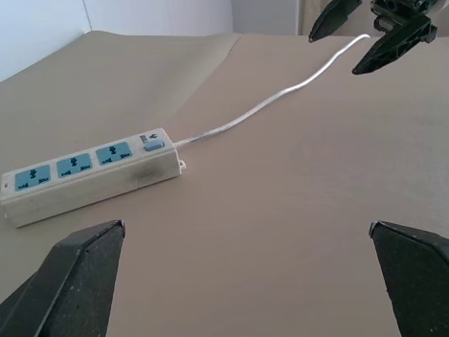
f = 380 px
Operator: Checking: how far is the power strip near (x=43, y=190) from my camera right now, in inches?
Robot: The camera is 13.9 in from the power strip near (x=43, y=190).
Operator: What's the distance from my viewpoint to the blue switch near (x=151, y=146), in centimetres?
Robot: The blue switch near (x=151, y=146) sits about 38.7 cm away.
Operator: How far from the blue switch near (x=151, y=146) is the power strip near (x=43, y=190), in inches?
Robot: Around 4.4 in.
